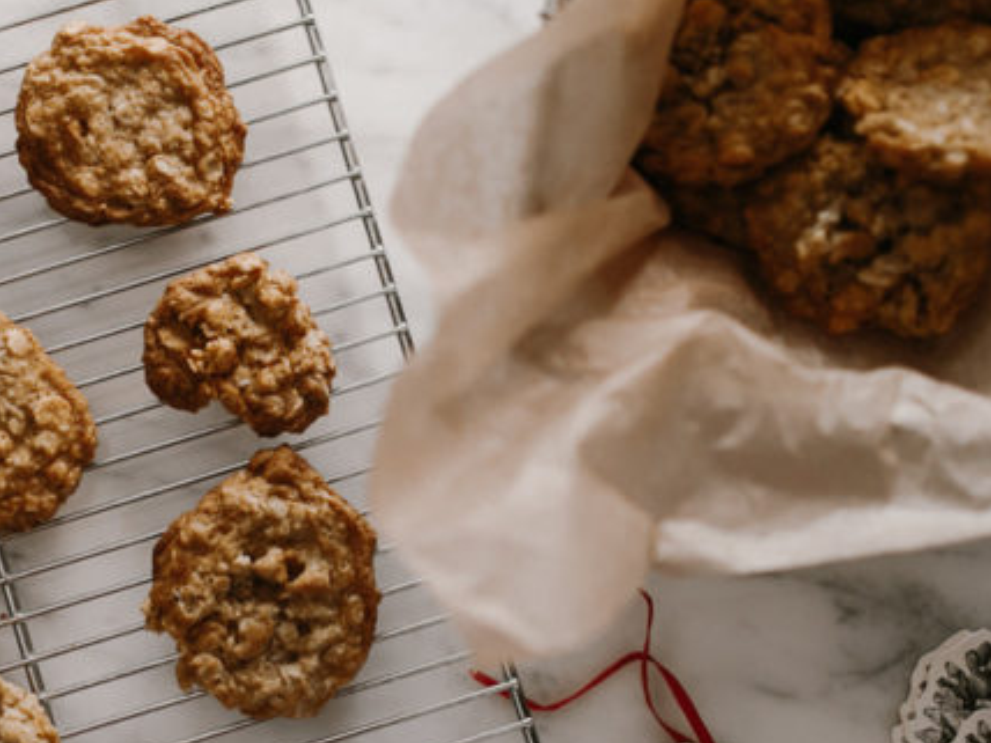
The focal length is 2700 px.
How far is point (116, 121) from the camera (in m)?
0.787
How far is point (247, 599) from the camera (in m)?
0.775
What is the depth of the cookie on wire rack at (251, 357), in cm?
77.6
